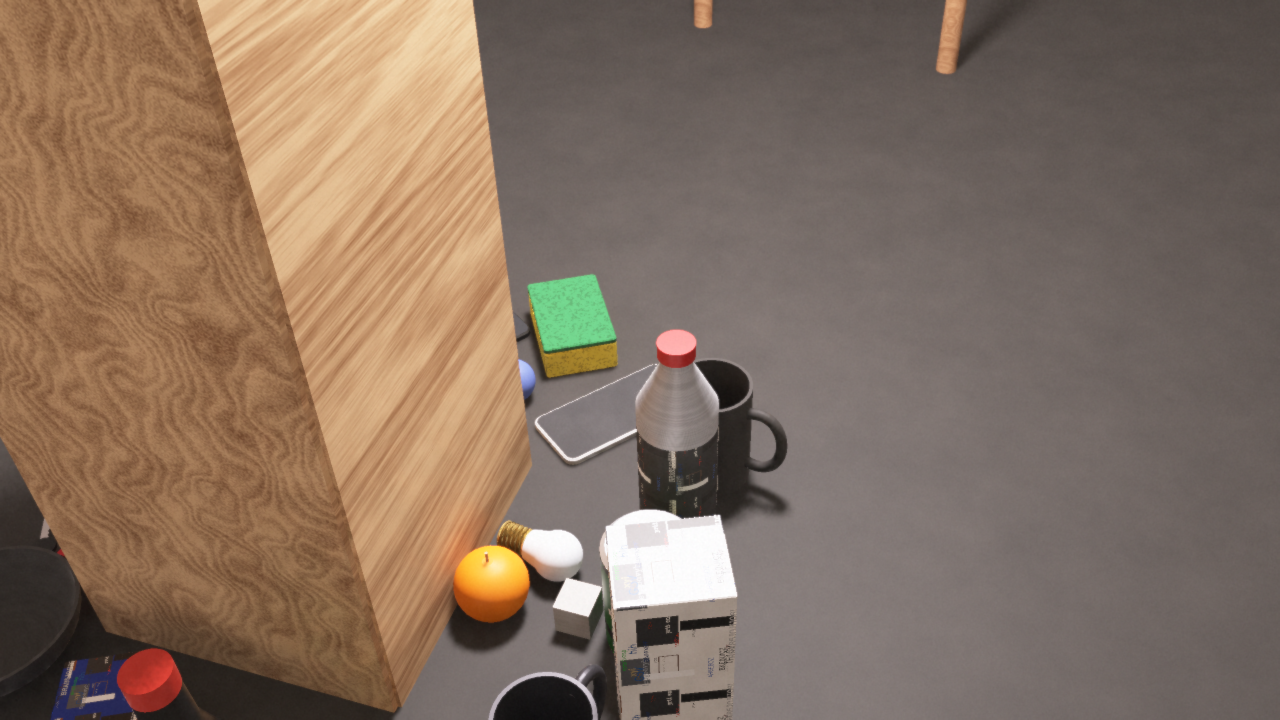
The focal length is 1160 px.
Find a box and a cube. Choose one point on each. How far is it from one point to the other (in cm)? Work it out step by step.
Box: at (672, 619), depth ≈ 70.4 cm
Cube: at (578, 608), depth ≈ 91.3 cm
Difference in the image plane ≈ 7.8 cm
Depth difference = 91.3 - 70.4 = 20.9 cm
Distance = √(difference in the image plane² + depth difference²) = √(7.8² + 20.9²) = 22.3 cm
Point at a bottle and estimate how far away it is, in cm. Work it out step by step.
Position in the image: (677, 433)
Edge pixels: (636, 424), (718, 424)
Size in the image = 718 - 636 = 82 px
True size ≈ 6.4 cm
Depth = focal length · true size / size in the image = 1160 · 6.4 / 82 = 90.5 cm
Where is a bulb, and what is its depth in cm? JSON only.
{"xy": [543, 550], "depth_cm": 94.9}
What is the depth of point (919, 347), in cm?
118.8
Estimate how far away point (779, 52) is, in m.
1.706
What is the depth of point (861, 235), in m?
1.343
